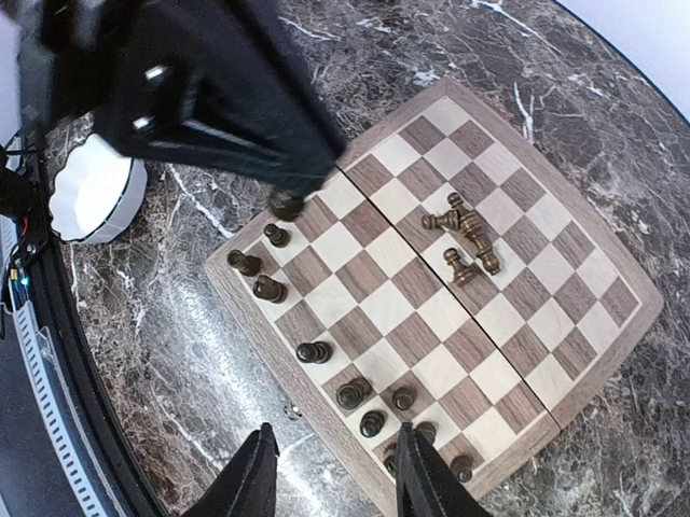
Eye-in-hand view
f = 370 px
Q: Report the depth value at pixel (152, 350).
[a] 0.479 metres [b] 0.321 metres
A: b
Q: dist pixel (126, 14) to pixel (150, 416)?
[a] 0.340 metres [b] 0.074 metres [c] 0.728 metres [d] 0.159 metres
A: a
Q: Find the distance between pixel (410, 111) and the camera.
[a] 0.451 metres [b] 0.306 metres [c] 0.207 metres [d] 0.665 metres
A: b
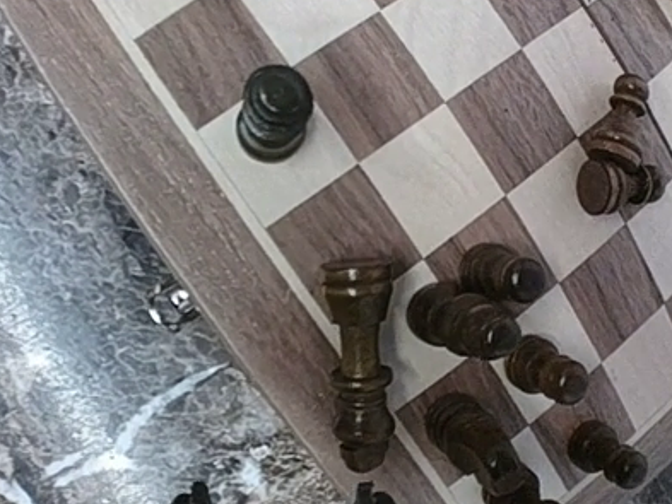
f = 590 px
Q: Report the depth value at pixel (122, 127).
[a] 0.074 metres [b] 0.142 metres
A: b
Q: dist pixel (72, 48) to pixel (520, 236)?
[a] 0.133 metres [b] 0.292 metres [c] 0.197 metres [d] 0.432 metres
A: a
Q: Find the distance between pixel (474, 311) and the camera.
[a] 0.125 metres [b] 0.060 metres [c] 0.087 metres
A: a
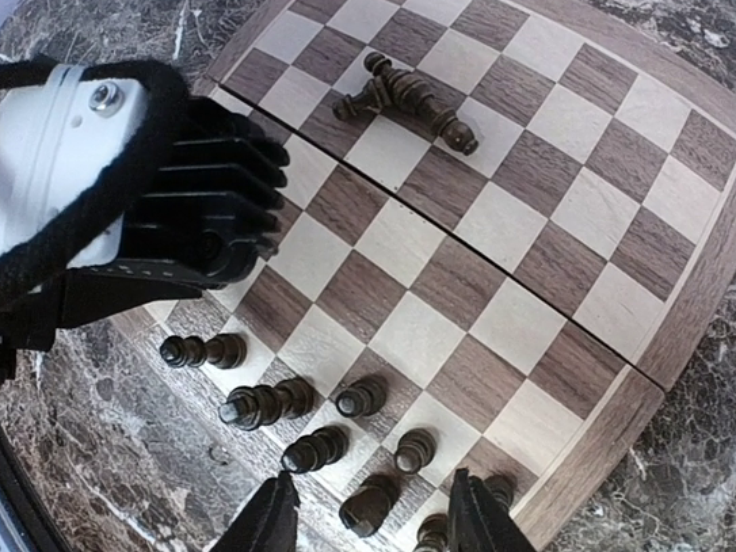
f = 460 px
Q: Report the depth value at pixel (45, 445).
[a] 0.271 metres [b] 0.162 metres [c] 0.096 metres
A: a
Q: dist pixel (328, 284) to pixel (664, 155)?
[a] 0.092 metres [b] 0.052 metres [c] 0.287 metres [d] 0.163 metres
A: d
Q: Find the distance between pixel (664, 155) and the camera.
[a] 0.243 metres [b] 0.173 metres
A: b
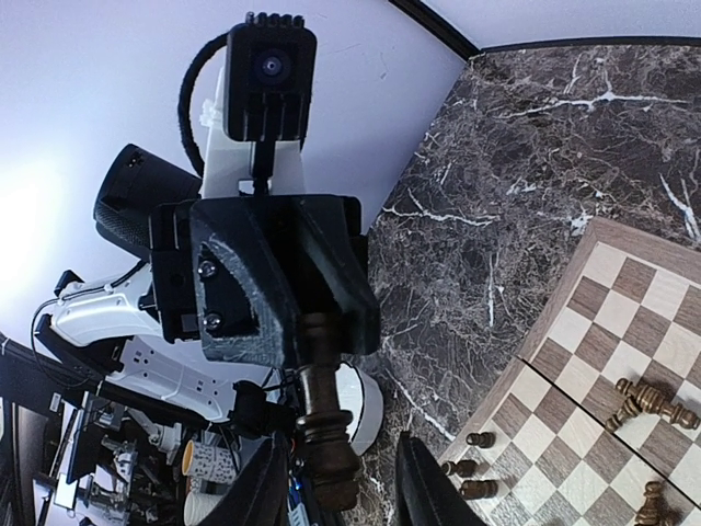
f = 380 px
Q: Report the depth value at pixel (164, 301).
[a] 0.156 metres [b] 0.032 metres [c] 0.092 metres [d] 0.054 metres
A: a
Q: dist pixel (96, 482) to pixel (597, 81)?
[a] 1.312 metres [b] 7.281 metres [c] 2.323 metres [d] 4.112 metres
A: d
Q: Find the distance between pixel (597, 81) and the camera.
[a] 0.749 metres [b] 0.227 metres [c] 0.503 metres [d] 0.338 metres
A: d
